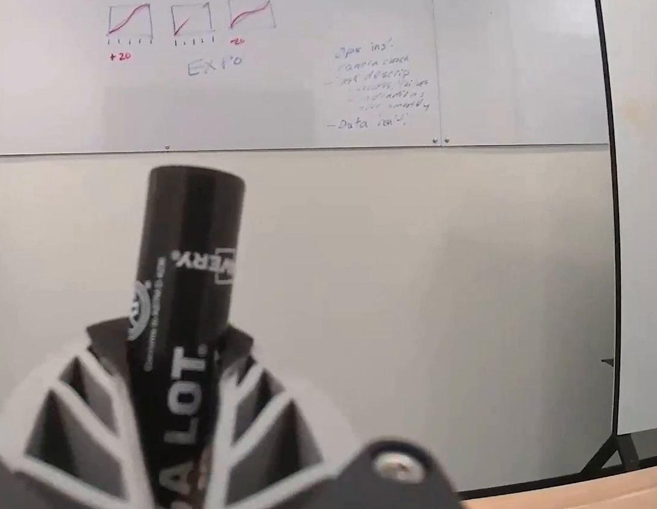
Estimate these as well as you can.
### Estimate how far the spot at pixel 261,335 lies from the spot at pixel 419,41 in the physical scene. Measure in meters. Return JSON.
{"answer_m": 1.07}

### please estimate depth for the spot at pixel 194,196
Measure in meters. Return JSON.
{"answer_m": 0.10}

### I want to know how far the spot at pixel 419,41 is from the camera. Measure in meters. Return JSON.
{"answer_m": 1.92}

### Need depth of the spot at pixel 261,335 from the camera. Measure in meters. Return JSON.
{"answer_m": 1.85}

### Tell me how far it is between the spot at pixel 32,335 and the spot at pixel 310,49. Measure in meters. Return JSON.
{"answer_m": 1.25}

